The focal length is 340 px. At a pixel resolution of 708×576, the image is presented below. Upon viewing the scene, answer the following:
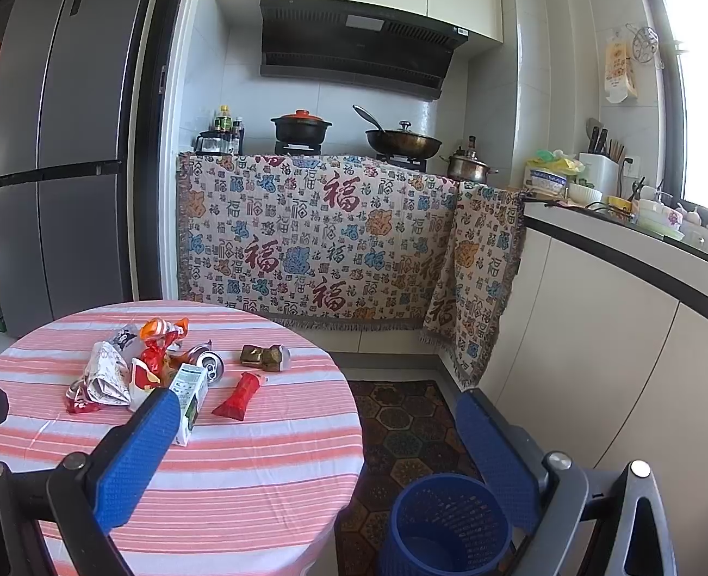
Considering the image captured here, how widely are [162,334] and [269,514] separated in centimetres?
31.6

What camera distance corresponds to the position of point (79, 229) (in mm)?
873

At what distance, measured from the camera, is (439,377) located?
1.326m

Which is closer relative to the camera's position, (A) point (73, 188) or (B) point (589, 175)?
(A) point (73, 188)

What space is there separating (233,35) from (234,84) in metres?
0.287

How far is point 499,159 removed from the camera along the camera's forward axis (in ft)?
4.125

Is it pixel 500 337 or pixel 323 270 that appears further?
pixel 323 270

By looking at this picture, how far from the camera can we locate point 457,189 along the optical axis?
1.069 metres

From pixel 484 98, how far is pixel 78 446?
1.819 meters

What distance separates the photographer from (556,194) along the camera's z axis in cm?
76.7

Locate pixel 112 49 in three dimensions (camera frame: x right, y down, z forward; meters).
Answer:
(-0.768, -0.806, 0.673)

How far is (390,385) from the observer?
49.15 inches

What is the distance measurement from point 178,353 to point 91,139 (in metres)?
0.880

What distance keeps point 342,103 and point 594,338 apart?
1479 millimetres

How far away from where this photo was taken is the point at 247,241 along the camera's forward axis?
103.2 centimetres

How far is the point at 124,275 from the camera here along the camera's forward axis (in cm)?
97.1

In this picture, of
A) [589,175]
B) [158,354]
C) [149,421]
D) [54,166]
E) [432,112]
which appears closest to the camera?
[149,421]

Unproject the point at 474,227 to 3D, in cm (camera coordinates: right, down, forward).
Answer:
(39.2, -19.3, 101.9)

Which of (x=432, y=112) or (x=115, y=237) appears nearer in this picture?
(x=115, y=237)

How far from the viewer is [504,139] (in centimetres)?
121.0

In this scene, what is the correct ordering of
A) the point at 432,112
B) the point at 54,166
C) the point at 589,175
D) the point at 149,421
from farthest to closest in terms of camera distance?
the point at 432,112
the point at 589,175
the point at 54,166
the point at 149,421

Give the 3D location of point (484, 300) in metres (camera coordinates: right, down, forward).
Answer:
(0.391, 0.037, 0.947)
